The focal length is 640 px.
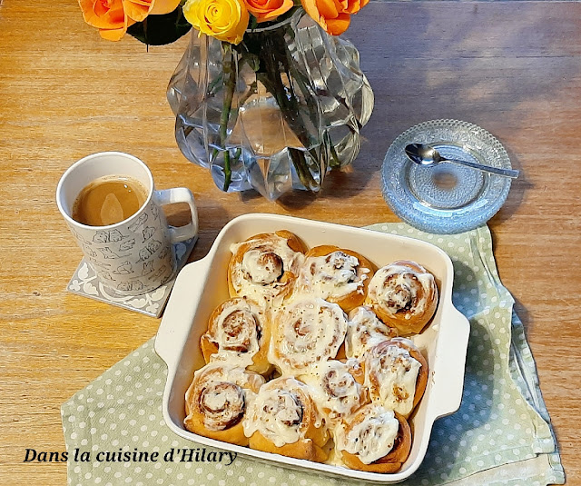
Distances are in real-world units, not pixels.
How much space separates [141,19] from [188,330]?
12.3 inches

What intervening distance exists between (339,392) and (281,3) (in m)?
0.36

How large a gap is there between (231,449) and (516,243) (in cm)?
44

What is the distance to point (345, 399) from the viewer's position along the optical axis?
0.63m

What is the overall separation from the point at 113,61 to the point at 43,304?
41cm

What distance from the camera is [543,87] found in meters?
0.92

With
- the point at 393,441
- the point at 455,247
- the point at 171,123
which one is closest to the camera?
the point at 393,441

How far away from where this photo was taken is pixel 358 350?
26.2 inches

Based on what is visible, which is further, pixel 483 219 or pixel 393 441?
pixel 483 219

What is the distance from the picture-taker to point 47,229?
85cm

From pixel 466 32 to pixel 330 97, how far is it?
1.17 ft

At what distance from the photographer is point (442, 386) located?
618 mm

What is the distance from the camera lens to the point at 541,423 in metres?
0.67

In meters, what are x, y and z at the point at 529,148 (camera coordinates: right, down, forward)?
(0.33, -0.13, 0.88)

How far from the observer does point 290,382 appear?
0.64 m

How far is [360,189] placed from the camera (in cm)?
86

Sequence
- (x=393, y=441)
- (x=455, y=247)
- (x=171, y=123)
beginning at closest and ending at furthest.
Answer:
(x=393, y=441), (x=455, y=247), (x=171, y=123)

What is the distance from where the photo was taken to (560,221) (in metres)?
0.82

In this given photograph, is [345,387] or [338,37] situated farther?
[338,37]

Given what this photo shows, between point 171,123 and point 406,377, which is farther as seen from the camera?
point 171,123

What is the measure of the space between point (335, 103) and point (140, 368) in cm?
38

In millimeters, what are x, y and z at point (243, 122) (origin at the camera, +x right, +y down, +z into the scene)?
(-54, -139, 740)

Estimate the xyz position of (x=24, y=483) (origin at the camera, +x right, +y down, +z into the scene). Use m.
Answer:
(-0.28, 0.26, 0.68)
